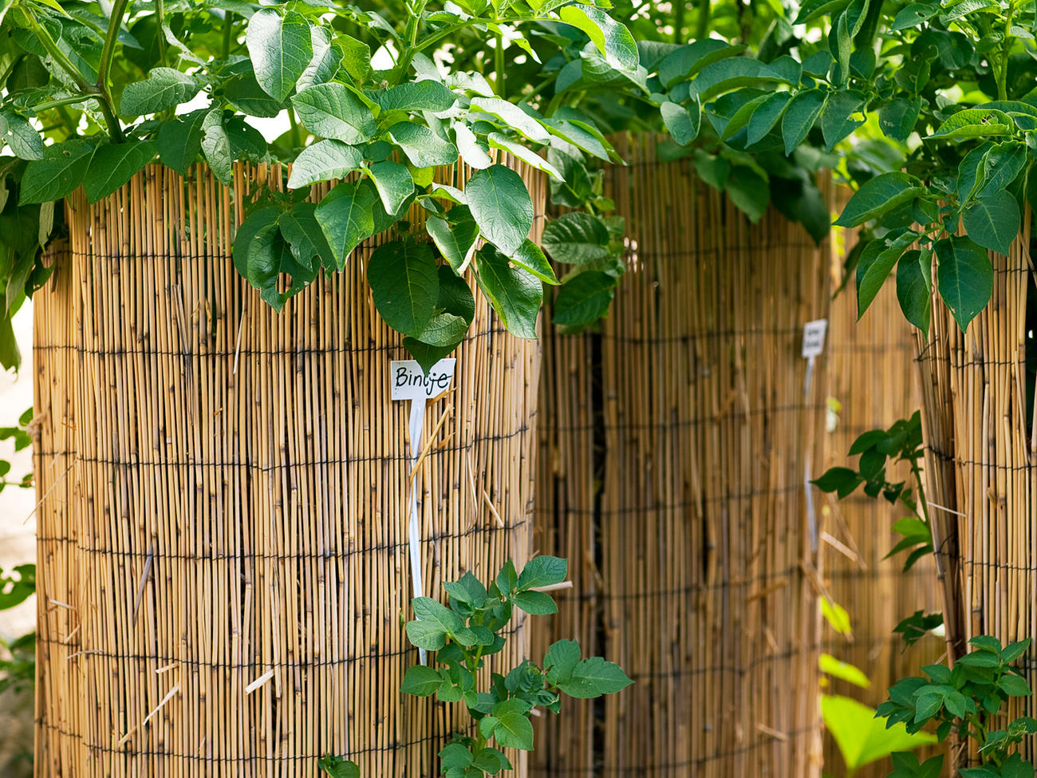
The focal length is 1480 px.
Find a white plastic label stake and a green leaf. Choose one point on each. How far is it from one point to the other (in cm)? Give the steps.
White plastic label stake: at (418, 398), depth ≈ 125.8 cm
Green leaf: at (865, 732), depth ≈ 196.6 cm
Offset across the image ≈ 70.8 cm
Depth offset = 196.6 - 125.8 = 70.8 cm
Distance = √(offset across the image² + depth offset²) = √(70.8² + 70.8²) = 100.1 cm
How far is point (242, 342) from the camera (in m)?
1.220
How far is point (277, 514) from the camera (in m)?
1.237
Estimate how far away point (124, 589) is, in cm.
126.4
